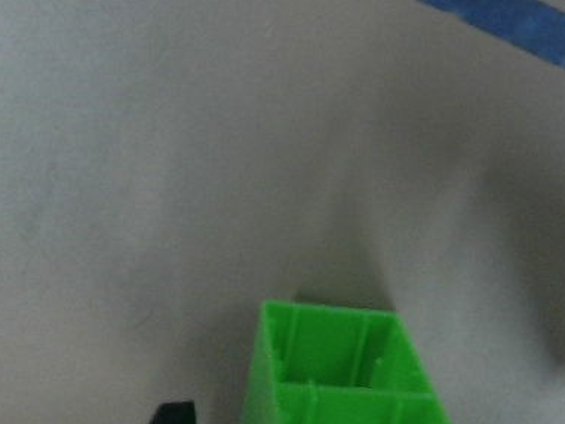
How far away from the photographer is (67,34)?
15.2cm

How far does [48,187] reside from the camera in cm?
16.3

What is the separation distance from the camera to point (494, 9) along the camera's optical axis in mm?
135

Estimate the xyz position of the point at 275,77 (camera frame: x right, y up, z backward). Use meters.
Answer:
(-0.002, 0.029, -0.147)

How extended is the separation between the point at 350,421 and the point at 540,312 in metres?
0.054

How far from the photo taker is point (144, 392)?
0.576 ft

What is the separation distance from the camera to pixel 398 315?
0.518 feet

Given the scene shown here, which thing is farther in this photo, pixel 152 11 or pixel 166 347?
pixel 166 347

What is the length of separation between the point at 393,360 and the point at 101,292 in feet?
0.235

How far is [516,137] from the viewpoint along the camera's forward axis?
0.142 m

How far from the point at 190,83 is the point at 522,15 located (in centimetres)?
7.1

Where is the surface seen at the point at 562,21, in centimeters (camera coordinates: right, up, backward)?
(5.7, 3.9, -13.3)

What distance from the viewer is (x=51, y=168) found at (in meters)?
0.162

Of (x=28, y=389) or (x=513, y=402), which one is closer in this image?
(x=513, y=402)

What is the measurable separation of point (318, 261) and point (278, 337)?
0.070 feet

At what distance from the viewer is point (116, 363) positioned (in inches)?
6.87

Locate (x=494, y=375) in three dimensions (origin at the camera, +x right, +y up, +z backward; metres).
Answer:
(0.049, -0.038, -0.158)

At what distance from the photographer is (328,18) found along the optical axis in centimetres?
14.1

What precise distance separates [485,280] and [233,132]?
0.213 feet

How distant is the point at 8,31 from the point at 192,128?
0.045m
